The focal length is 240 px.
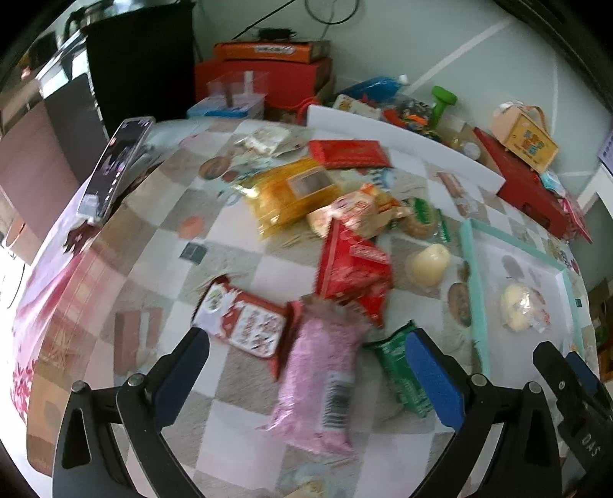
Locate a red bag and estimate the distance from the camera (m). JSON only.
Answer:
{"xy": [354, 274], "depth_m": 0.156}

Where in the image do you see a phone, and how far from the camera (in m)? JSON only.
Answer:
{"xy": [115, 165], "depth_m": 0.217}

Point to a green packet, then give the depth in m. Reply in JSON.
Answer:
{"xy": [402, 372], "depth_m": 0.147}

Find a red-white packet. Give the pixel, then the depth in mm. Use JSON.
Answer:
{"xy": [245, 322], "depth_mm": 155}

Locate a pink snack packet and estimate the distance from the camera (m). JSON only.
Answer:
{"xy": [320, 383], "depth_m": 0.132}

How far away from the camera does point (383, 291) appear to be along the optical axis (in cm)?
17.2

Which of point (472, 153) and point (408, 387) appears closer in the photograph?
point (408, 387)

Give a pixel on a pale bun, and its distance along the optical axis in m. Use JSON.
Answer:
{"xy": [429, 262], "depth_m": 0.200}

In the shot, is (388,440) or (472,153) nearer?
(388,440)

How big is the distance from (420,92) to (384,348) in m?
0.671

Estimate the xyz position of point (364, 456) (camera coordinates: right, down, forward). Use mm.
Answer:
(45, 147, 131)

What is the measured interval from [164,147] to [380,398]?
16.96 inches

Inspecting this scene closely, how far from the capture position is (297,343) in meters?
0.150

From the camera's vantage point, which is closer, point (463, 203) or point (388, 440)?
point (388, 440)

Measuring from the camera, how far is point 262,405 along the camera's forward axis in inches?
5.82

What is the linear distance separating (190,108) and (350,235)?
1.490 feet

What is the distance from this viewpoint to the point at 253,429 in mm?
137

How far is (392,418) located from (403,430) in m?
0.016

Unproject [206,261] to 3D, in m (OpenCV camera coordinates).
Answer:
(-0.091, -0.002, 0.202)

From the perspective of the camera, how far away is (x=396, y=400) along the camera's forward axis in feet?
0.515

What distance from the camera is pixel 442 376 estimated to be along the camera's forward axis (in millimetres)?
70

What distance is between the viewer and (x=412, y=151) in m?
0.345

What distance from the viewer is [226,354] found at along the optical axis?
0.540 feet
